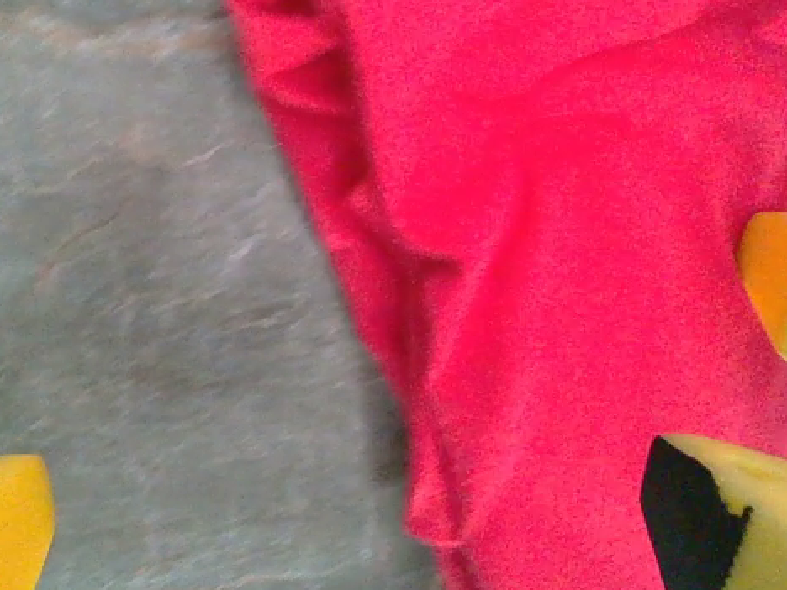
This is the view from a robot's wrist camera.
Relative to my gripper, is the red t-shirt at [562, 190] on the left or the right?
Right.
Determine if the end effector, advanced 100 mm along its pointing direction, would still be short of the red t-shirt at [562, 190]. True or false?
False.
